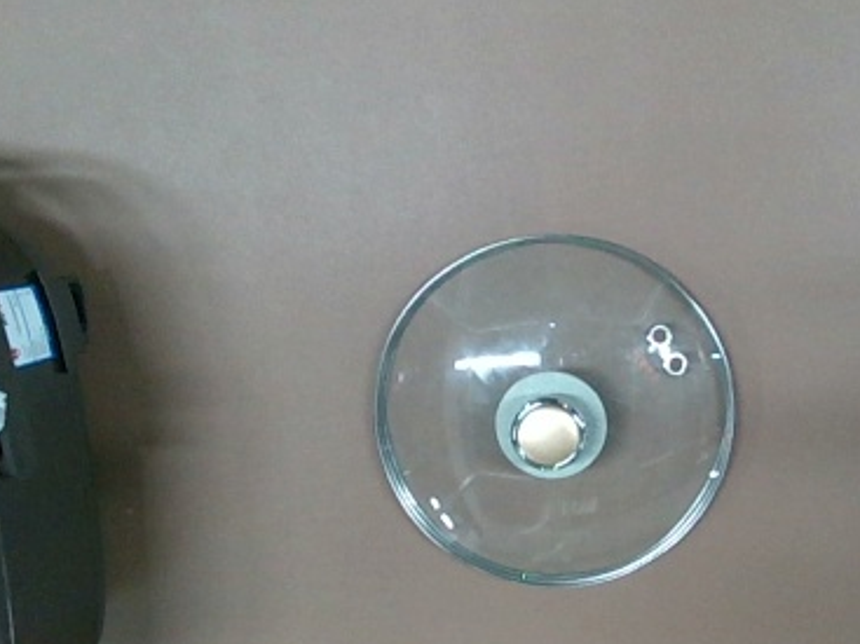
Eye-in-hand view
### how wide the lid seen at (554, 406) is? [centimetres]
24.0

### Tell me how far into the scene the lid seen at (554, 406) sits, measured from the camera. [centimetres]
55.2

